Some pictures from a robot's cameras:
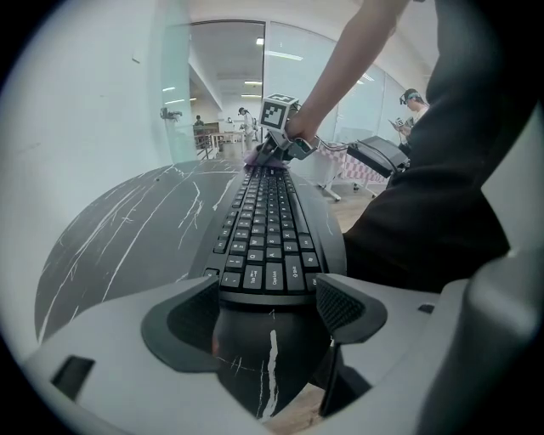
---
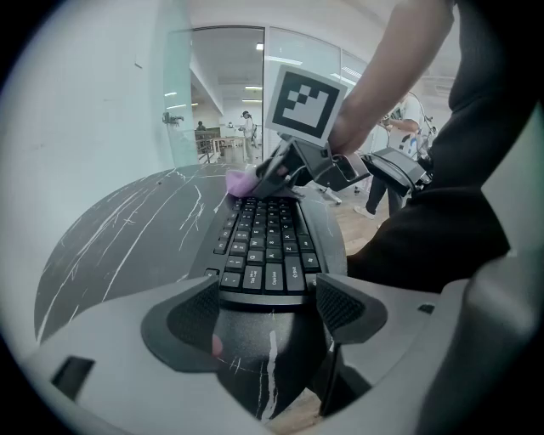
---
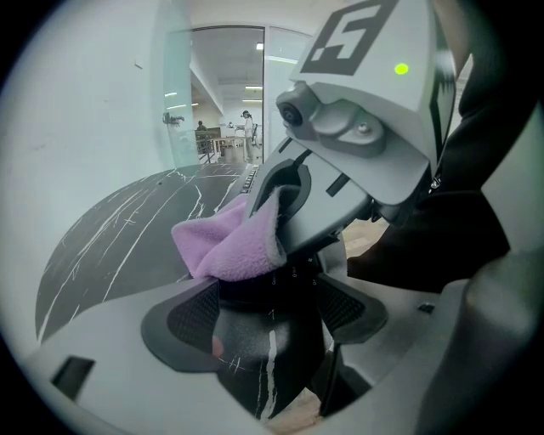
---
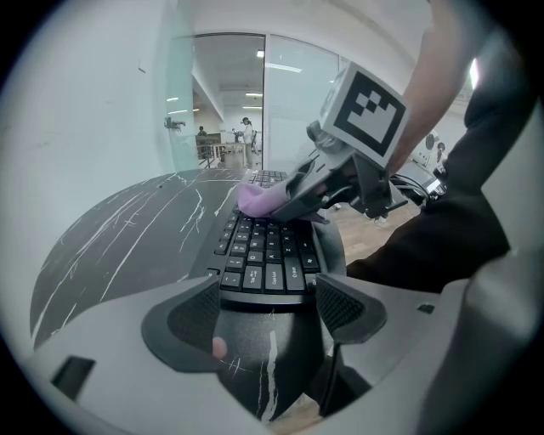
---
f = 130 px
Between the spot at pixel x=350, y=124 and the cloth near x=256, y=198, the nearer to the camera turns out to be the spot at pixel x=350, y=124.
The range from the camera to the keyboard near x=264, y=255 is 13 centimeters.
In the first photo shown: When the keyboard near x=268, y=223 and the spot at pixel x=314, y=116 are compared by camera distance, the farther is the spot at pixel x=314, y=116.
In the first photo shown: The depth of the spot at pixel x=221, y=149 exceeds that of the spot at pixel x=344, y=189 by 159 centimeters.
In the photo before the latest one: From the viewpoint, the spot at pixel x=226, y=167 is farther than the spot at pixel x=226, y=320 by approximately 41 centimeters.
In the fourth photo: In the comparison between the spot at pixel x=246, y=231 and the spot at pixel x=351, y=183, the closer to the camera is the spot at pixel x=351, y=183.
